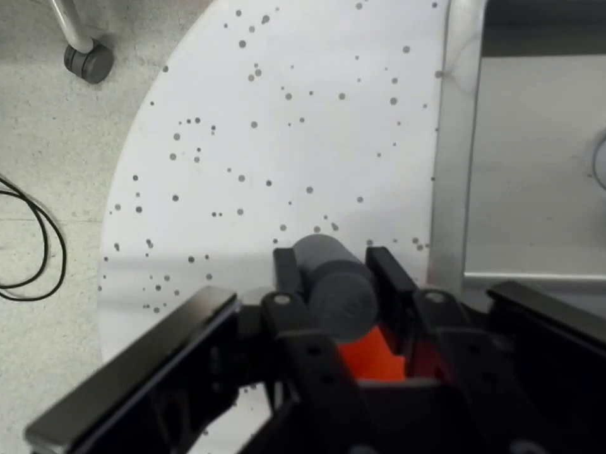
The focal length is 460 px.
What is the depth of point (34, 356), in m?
0.862
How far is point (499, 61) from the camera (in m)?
0.254
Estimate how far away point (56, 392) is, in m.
0.871
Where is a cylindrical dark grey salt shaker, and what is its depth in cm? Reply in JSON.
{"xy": [344, 306], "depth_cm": 15.0}
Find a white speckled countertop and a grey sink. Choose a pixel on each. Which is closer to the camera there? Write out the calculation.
White speckled countertop: pixel (259, 155), depth ≈ 21.5 cm
Grey sink: pixel (536, 209), depth ≈ 26.6 cm
Comparison: 21.5 < 26.6
Closer to the camera: white speckled countertop
